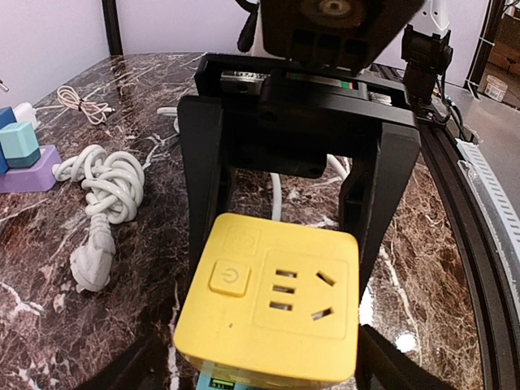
Prompt: Quick one, camera's view: which side of the purple power strip is closer to the gripper, right or left?
Response: right

Prompt: Would lifting the purple power strip straight up in the picture leave it on the right side of the image?
Response: no

Prompt: Reading the photo right to left like a line of Arabic text, do you come to the white plug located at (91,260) before or after the photo's centre?
Response: after

Prompt: If this picture were projected onto a translucent screen, which side would the teal socket block located at (19,141) be on for someone watching from behind it: left or right?
Response: right

